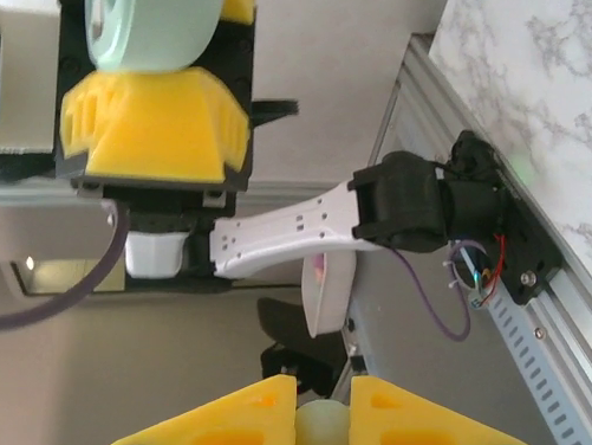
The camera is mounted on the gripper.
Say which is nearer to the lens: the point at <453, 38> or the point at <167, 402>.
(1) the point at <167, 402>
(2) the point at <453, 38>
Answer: (2) the point at <453, 38>
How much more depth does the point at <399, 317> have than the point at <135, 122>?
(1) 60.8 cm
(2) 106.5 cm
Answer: (1) 60.8 cm
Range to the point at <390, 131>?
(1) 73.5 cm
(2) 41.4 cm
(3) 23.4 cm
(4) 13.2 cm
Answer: (1) 73.5 cm
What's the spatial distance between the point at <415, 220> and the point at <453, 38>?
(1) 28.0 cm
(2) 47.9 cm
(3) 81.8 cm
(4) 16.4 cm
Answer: (1) 28.0 cm
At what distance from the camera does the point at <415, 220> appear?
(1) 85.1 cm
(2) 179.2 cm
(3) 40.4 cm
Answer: (3) 40.4 cm
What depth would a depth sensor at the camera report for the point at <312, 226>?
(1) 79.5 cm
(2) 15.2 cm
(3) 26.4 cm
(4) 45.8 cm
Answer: (4) 45.8 cm
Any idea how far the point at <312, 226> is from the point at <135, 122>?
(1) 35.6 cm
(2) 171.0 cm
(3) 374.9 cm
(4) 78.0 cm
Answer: (1) 35.6 cm
